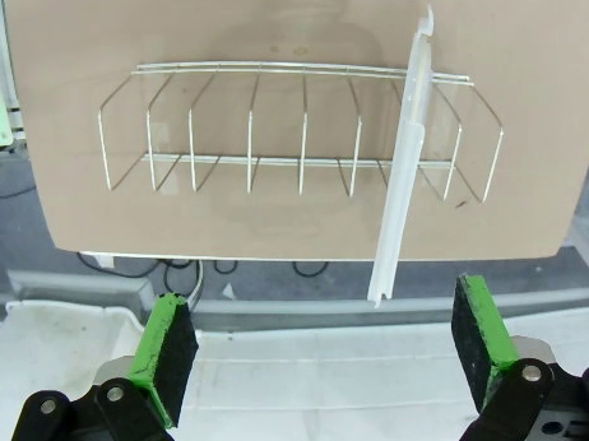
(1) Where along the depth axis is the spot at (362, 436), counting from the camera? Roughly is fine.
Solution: 131 centimetres
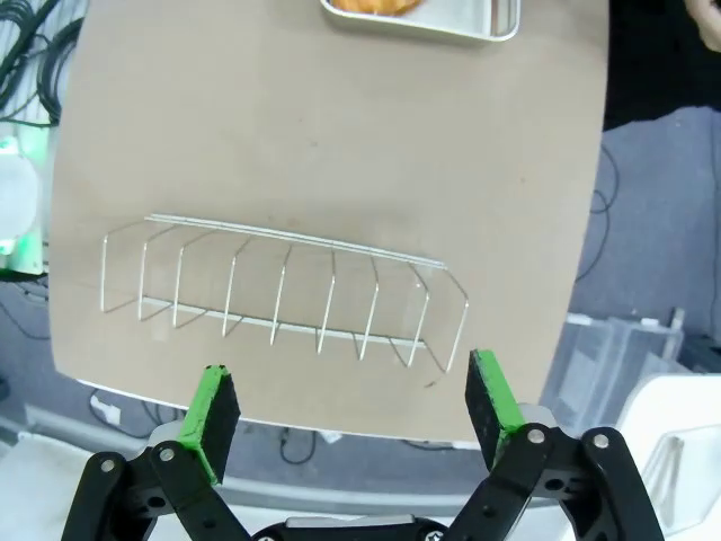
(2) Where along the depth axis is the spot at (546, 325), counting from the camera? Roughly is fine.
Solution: 43 centimetres
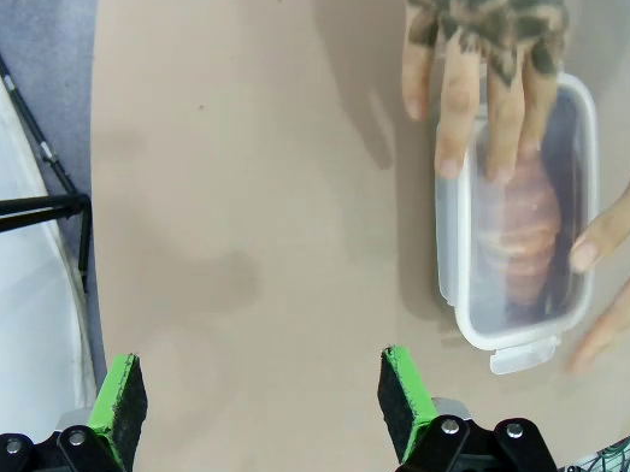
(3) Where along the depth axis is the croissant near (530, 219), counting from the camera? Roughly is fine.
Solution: 30 centimetres
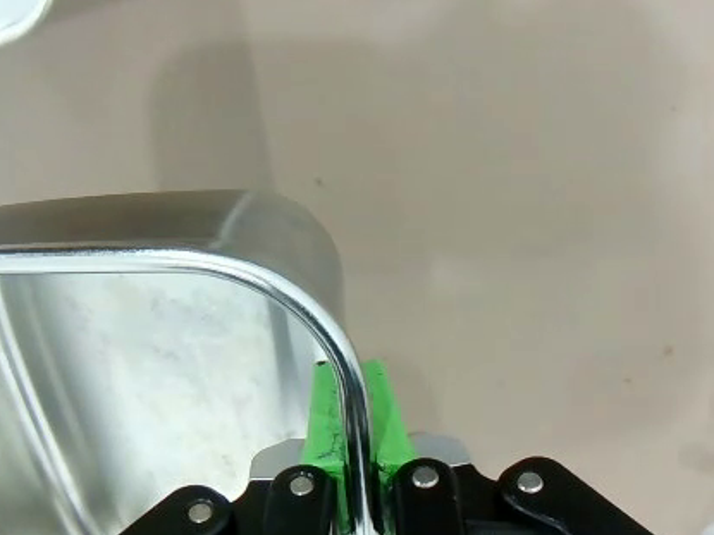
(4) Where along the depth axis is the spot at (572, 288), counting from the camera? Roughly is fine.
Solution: 29 centimetres
